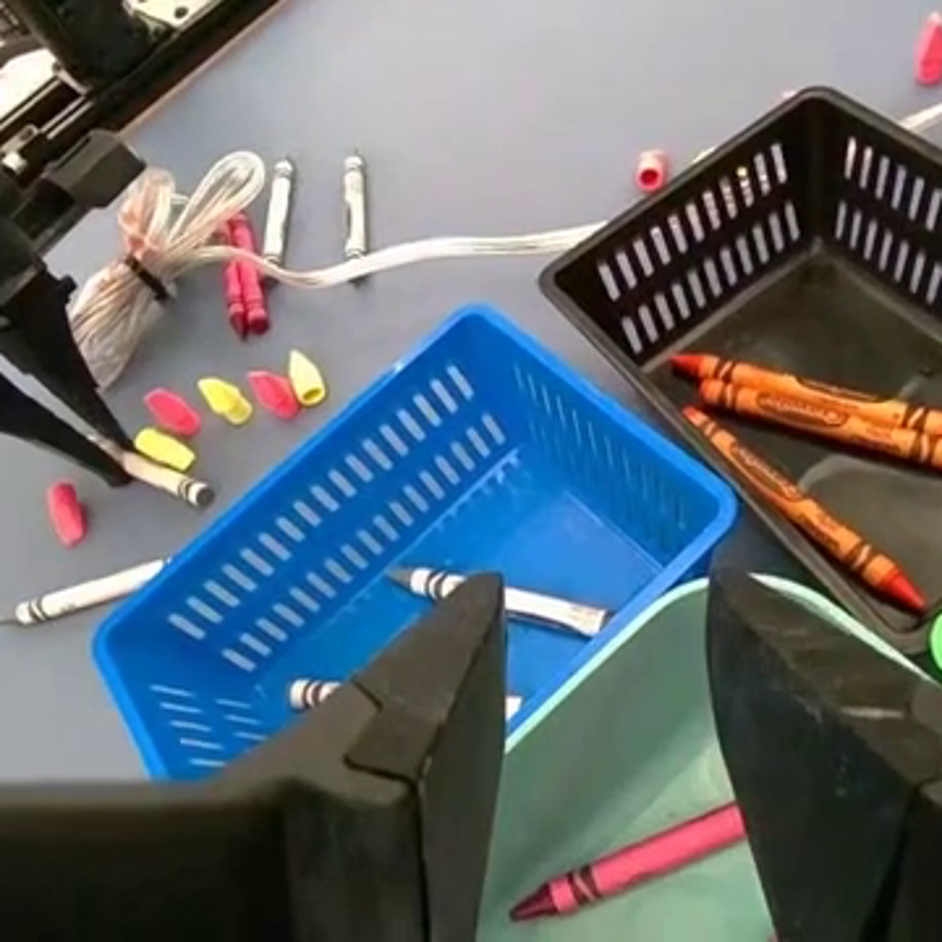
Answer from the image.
### In 3D, how far are the fingertips from the pink crayon @ [631, 859] in centimetres? No need to be exact. Return JSON.
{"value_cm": 13}

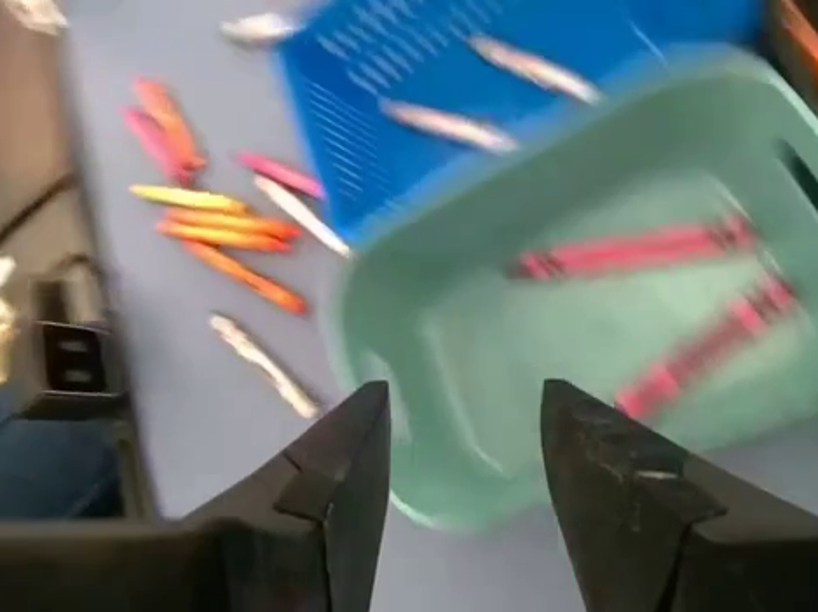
### In 3D, how far are the fingertips from the teal tray @ [436, 349] in centimetres? No need to be exact. Return JSON.
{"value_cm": 13}

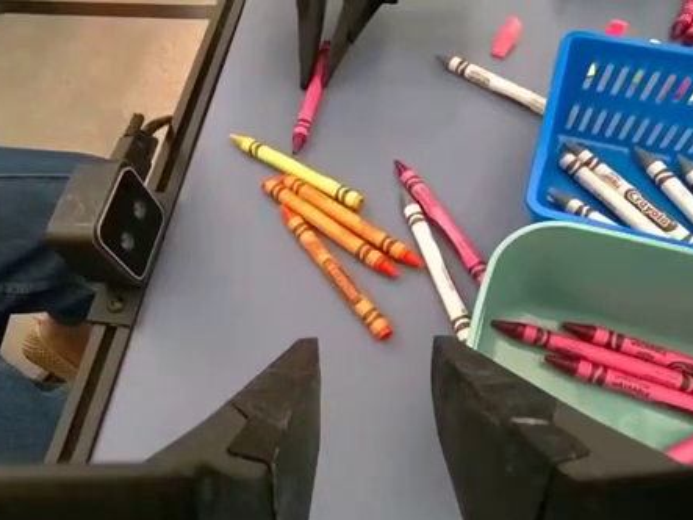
### In 3D, how far are the fingertips from the blue tray @ [684, 108] in centimetres? No need to be exact. Return JSON.
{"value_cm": 24}

